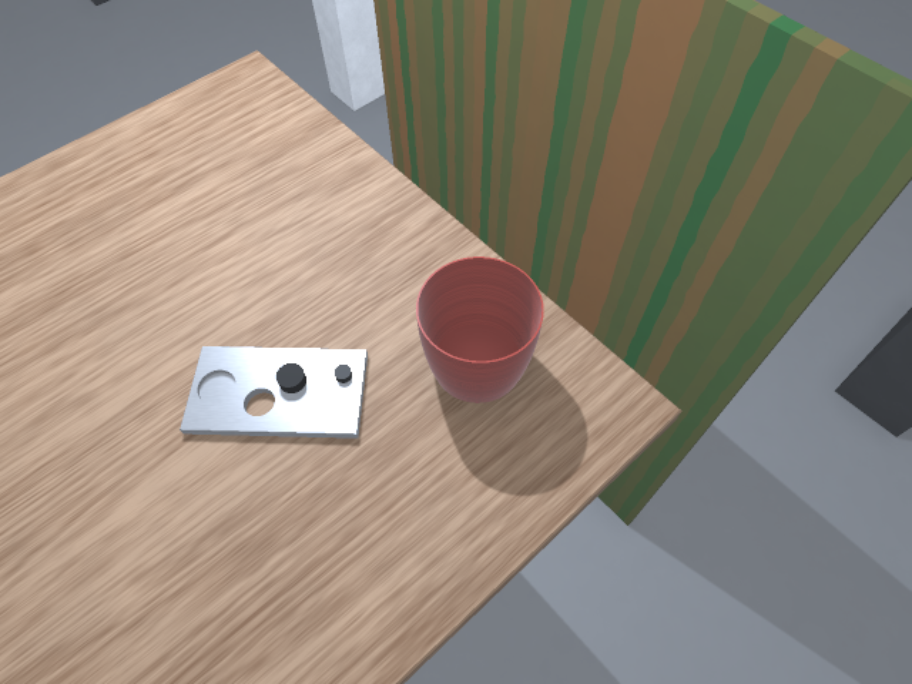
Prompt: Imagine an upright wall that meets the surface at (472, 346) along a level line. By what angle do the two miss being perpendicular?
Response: 0°

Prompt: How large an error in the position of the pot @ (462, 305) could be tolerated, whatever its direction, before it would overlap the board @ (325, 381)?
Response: 6.5 centimeters

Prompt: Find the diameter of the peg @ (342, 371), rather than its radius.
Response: 1.7 centimeters

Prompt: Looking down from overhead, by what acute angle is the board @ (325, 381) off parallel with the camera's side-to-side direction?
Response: 2°

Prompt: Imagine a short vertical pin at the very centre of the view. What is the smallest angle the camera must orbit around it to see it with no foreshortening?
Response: 59°

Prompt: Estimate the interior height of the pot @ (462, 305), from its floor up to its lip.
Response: 10.0 centimeters

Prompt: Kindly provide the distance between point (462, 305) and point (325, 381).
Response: 15.9 centimeters

